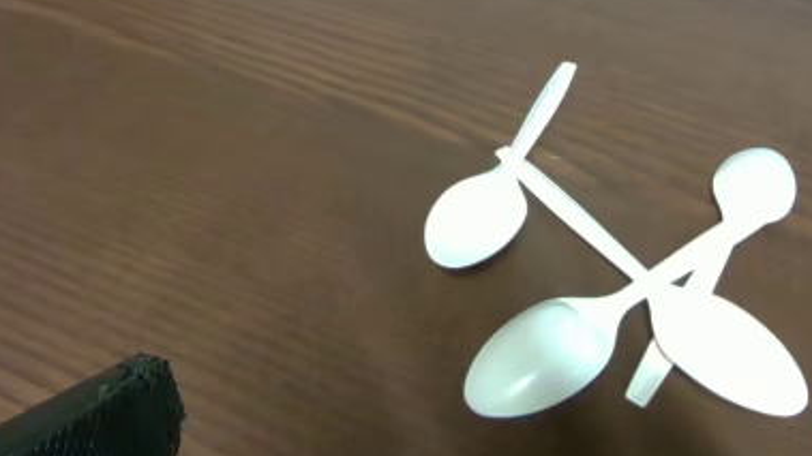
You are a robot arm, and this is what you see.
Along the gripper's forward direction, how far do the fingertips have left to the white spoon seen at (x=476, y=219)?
6.9 in
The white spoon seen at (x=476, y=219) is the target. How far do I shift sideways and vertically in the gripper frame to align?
0.3 in to the left; 3.2 in down
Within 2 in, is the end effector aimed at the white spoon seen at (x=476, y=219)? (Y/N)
N
